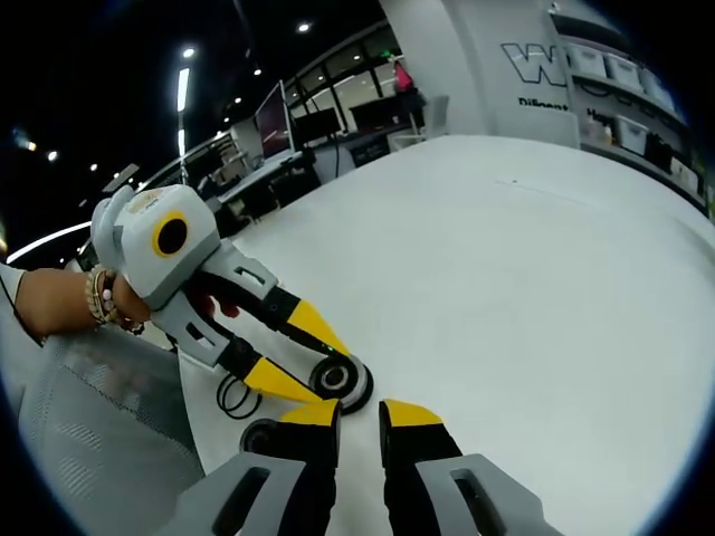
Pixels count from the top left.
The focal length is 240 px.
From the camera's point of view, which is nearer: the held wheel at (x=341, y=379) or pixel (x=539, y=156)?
held wheel at (x=341, y=379)
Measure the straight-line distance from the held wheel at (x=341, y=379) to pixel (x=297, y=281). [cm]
16.6
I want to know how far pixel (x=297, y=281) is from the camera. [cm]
28.4
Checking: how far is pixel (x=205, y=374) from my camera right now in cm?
20.6
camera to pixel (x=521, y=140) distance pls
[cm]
61.3
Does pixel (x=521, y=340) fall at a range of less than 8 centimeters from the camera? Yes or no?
no
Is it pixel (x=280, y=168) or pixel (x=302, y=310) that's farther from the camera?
pixel (x=280, y=168)
